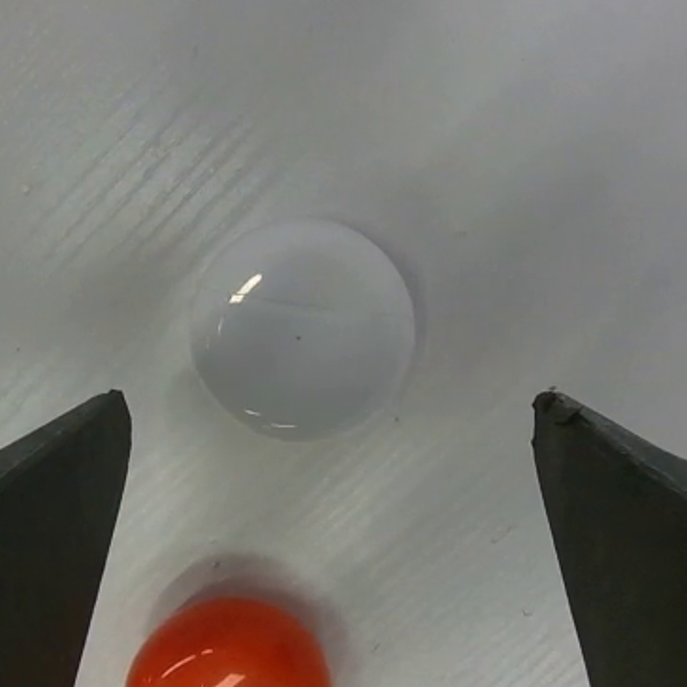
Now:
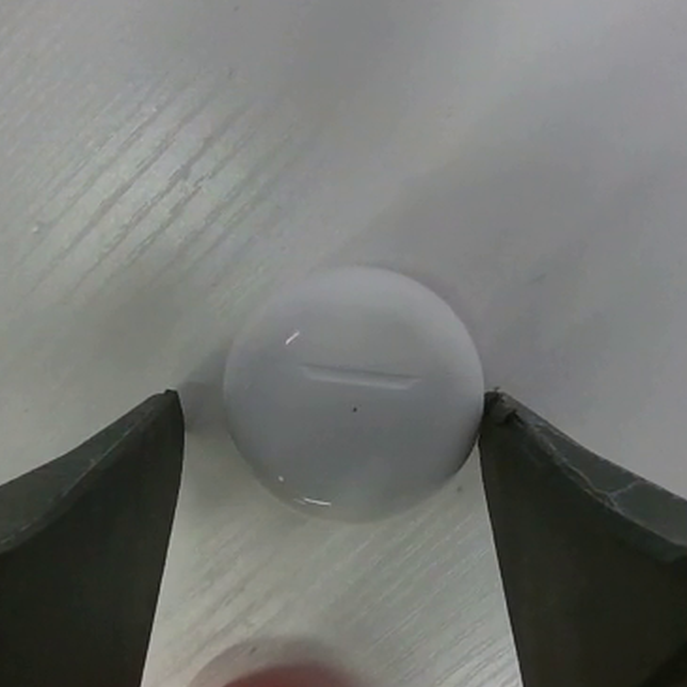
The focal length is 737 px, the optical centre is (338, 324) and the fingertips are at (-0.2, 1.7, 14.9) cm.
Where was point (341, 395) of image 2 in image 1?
[286, 326]
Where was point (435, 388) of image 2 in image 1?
[371, 324]
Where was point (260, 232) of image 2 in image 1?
[222, 190]
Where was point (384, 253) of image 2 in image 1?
[332, 211]
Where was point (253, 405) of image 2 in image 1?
[205, 331]
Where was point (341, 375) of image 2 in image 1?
[285, 308]
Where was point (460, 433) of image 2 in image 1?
[395, 365]
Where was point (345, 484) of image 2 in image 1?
[295, 406]
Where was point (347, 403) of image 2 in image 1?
[291, 333]
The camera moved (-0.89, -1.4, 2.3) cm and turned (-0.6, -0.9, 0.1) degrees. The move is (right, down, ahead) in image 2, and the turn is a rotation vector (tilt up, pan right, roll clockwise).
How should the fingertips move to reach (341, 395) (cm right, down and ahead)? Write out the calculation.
In image 1: (286, 326)
Lens distortion: small
With the camera's turn undone = (286, 326) rotated by (0.6, 0.9, -0.1) degrees = (298, 318)
Shift in y = 318 - 395 = -77 px
Pixels from centre = 318 - 324 = -6 px
Depth = (focal length × move down - pixels from centre × move ahead) / shift = (737 × (-1.4) - (-6) × 2.3) / (-77) = (-1031.8 - (-13.8)) / (-77) = -1018 / (-77) = 13.2 cm
Right of the camera = (x - centre x) × depth / focal length = (341 - 338) × 13.2 / 737 = 0.1 cm
Down from the camera = (y - centre y) × depth / focal length = (395 - 324) × 13.2 / 737 = 1.3 cm
From the fingertips = (right, down, depth) - fingertips = (0.1, 1.3, 13.2) - (-0.2, 1.7, 14.9) = (0.3, -0.4, -1.7) cm
Would the fingertips close on that exact spot? maybe
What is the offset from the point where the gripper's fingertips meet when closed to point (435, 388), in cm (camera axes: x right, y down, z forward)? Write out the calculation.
In image 1: (371, 324)
Lens distortion: small
With the camera's turn undone = (371, 324) rotated by (0.6, 0.9, -0.1) degrees = (383, 316)
Shift in y = 316 - 388 = -72 px
Pixels from centre = 316 - 324 = -8 px
Depth = (focal length × move down - pixels from centre × move ahead) / shift = (737 × (-1.4) - (-8) × 2.3) / (-72) = (-1031.8 - (-18.4)) / (-72) = -1013.4 / (-72) = 14.1 cm
Right of the camera = (x - centre x) × depth / focal length = (435 - 338) × 14.1 / 737 = 1.9 cm
Down from the camera = (y - centre y) × depth / focal length = (388 - 324) × 14.1 / 737 = 1.2 cm
From the fingertips = (right, down, depth) - fingertips = (1.9, 1.2, 14.1) - (-0.2, 1.7, 14.9) = (2.1, -0.5, -0.8) cm
Would the fingertips close on that exact spot? maybe
